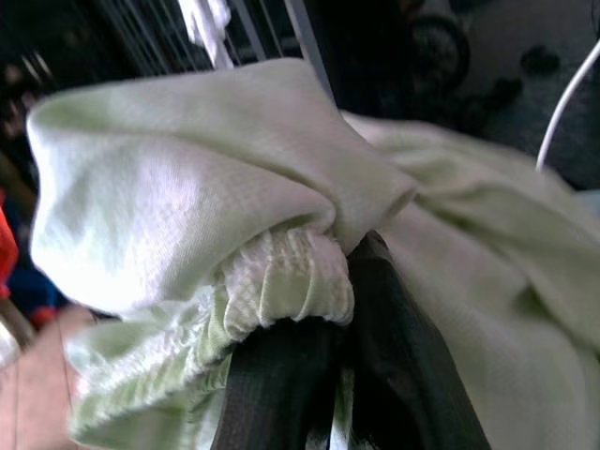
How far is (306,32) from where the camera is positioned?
858 millimetres

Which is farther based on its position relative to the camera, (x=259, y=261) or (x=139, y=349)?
(x=139, y=349)

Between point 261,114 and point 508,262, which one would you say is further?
point 508,262

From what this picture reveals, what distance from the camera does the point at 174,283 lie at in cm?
6.7

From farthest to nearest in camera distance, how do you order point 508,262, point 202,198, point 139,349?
1. point 508,262
2. point 139,349
3. point 202,198

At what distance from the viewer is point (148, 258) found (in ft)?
0.22

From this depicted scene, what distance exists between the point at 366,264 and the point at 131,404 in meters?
0.06

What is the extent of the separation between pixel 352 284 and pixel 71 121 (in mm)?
58

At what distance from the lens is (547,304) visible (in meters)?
0.12

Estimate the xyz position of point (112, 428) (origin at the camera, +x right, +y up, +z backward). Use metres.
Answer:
(-0.045, -0.050, -0.090)

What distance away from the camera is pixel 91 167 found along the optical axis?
66 millimetres

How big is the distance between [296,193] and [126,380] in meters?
0.06

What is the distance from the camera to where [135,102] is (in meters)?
0.07

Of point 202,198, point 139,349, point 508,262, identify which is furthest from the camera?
point 508,262

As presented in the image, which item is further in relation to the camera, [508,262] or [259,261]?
[508,262]

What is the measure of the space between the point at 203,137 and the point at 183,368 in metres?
0.04

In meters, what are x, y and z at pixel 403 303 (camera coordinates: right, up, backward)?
(0.017, -0.014, -0.063)

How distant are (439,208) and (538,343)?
5.1 centimetres

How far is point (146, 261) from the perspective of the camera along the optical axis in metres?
0.07

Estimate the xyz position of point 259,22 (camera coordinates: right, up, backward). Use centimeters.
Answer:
(-10.6, 50.1, -96.0)

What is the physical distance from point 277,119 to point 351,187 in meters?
0.02

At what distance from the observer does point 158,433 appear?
9.0cm

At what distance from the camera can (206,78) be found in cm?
7.7
